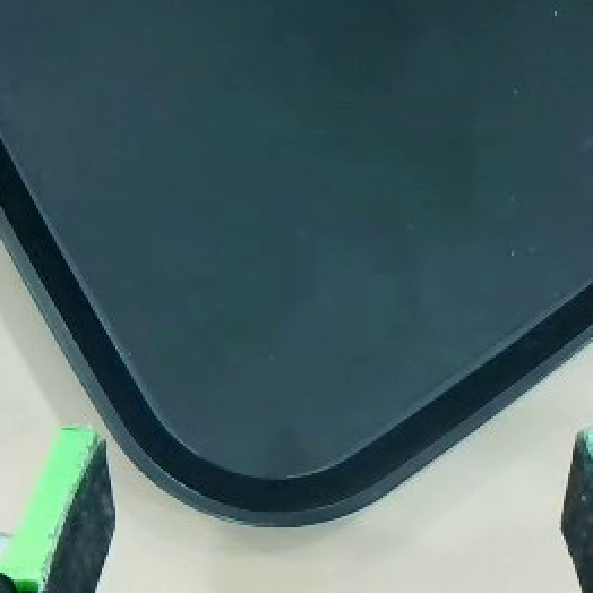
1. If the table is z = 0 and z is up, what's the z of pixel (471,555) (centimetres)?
0.0
